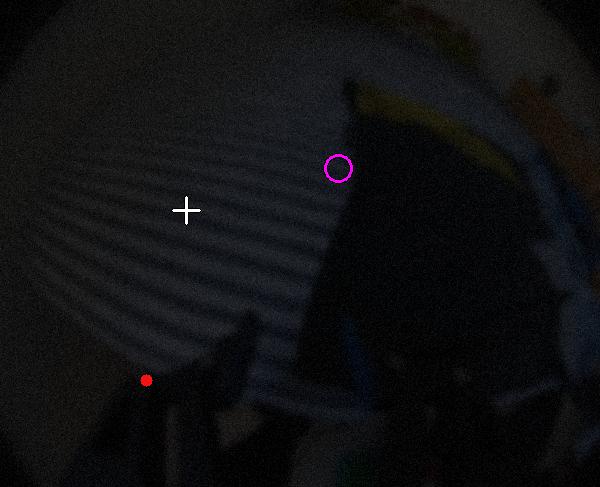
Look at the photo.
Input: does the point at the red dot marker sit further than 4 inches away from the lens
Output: No
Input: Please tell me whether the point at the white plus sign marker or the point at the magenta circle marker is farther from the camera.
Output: The point at the magenta circle marker
